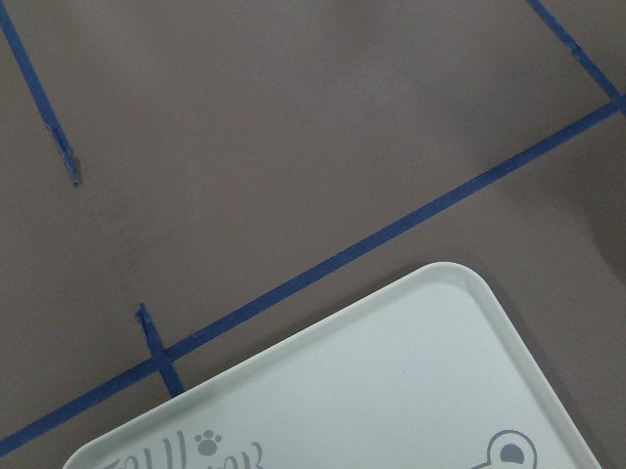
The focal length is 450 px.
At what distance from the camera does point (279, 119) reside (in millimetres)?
355

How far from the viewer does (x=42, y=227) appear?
0.331 metres

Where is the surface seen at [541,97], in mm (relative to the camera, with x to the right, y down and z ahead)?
(182, -112, 362)

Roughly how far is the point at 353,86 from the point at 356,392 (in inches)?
9.13

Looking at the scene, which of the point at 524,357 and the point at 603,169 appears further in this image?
the point at 603,169

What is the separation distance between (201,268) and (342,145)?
141mm

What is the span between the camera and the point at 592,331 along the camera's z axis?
0.314 m

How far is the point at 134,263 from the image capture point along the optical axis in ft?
1.066

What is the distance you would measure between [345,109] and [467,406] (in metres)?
0.233

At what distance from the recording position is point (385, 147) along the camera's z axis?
1.148 ft

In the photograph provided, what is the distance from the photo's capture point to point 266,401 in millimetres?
299

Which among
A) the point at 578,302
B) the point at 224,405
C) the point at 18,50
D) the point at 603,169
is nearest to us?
the point at 224,405

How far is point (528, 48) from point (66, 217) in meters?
0.388

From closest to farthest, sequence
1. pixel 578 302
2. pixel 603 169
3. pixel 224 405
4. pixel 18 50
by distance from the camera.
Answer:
pixel 224 405
pixel 578 302
pixel 603 169
pixel 18 50

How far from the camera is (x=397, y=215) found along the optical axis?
336mm

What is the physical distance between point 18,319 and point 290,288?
0.190 m

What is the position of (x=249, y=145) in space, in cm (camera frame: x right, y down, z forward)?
(-4.9, -7.1, 35.0)

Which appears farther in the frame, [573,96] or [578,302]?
[573,96]

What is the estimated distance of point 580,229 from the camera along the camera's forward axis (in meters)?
0.334

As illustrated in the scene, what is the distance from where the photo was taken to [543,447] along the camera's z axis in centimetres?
29.2

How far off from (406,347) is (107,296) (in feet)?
0.690

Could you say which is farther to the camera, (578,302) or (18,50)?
(18,50)

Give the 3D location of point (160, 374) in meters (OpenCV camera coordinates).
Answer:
(-0.102, 0.092, 0.305)
